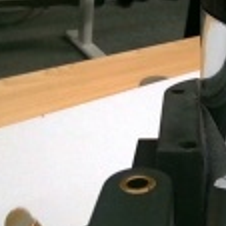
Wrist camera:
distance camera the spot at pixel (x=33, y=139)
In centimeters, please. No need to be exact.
37 cm
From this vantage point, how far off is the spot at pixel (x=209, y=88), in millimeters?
89 mm
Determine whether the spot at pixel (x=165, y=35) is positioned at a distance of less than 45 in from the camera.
Nope
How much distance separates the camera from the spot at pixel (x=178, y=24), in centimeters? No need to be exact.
230 cm
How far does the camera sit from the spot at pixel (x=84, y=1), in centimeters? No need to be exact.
177 cm
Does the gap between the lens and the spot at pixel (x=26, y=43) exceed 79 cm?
Yep
